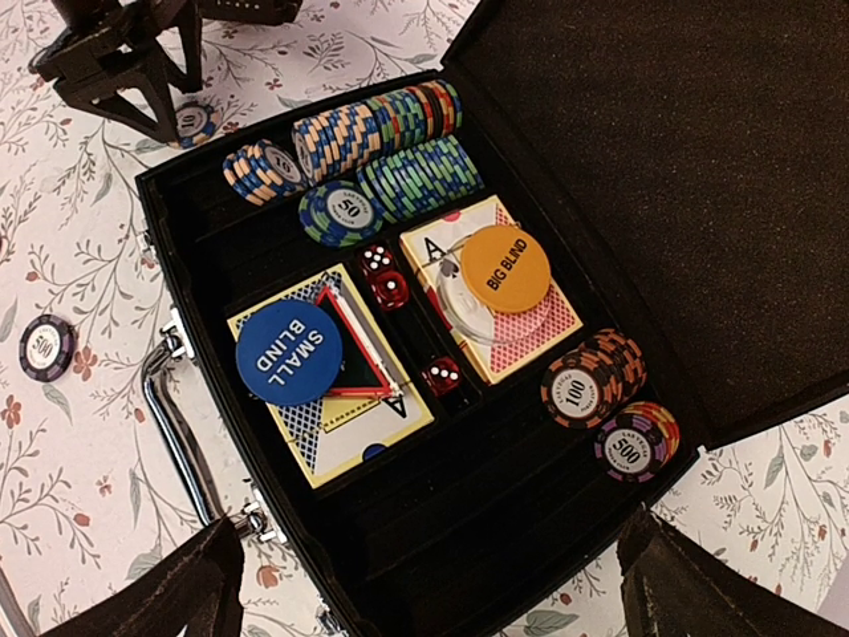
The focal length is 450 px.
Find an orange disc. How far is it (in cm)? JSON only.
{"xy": [506, 266], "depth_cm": 22.4}
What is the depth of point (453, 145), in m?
0.242
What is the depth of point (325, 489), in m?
0.188
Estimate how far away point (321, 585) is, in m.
0.164
